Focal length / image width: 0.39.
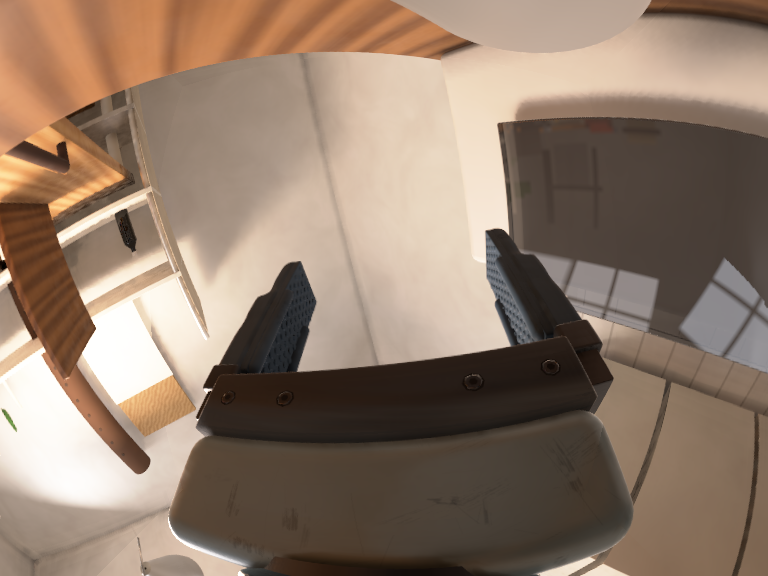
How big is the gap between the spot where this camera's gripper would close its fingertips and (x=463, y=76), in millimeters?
257

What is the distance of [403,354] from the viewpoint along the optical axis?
7.348 feet

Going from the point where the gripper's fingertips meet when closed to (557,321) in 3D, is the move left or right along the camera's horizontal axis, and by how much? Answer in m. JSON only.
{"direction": "right", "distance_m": 0.046}

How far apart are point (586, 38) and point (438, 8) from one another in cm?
4.1

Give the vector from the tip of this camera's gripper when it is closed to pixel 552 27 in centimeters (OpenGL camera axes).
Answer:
(3.2, 4.7, 11.3)

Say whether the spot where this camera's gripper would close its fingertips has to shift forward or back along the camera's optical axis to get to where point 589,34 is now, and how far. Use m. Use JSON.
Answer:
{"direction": "back", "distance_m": 0.111}

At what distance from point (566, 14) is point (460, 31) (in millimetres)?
34

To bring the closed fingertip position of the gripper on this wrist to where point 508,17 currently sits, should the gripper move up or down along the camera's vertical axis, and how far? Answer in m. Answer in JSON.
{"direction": "up", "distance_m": 0.044}

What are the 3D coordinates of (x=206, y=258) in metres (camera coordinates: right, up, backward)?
(-1.088, 0.181, -1.599)

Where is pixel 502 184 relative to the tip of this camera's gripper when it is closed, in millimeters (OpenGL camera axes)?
(122, 102, -139)

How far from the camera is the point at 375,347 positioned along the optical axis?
2.600 metres

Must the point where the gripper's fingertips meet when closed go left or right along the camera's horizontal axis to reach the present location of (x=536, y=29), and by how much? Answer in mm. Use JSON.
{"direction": "right", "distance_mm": 29}

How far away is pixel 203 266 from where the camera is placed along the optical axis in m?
1.597

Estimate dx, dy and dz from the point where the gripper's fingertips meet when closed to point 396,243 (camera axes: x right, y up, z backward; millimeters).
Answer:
(67, 249, -1571)

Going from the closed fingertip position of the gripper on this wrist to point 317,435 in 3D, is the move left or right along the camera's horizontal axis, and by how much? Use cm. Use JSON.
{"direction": "left", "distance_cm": 1.9}

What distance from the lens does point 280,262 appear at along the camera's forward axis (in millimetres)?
1918

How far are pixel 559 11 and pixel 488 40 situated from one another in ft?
0.104

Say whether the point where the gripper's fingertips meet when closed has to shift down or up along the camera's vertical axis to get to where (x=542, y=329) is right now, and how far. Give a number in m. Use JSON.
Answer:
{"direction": "down", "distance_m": 0.023}

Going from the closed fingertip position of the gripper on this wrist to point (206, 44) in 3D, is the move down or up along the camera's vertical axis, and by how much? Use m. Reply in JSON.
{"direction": "up", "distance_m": 0.155}

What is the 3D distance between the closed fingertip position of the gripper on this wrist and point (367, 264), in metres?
1.950
